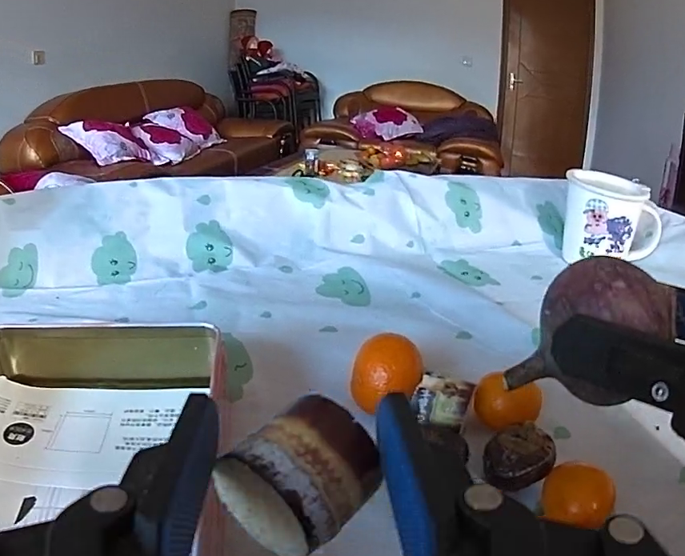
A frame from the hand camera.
Could you tell me how far apart the point at (670, 2) and the point at (136, 22) really are (cm)? A rough figure will do. Answer: 381 centimeters
How far does the camera sit from the point at (471, 105) (cm)? A rough figure will do. Answer: 393 centimeters
Give the depth of the point at (169, 149) relative to the camera. I need it in cm. A rough figure will do. Answer: 263 centimeters
What depth would a depth sensor at the camera report for the point at (426, 458) (cm)? A rough figure will do. Answer: 9 centimeters
Depth estimate for the point at (368, 30), please. I need it in cm. A rough figure will do. Answer: 416 centimeters
From where the camera stands, is the point at (136, 22) or the point at (670, 2) closer? Answer: The point at (670, 2)
i need the depth for the point at (70, 118)
I need it in cm. A rough figure will do. Answer: 238 centimeters
How far is the point at (471, 105) away from the point at (426, 458) (cm)? A rough figure will do. Answer: 427 centimeters
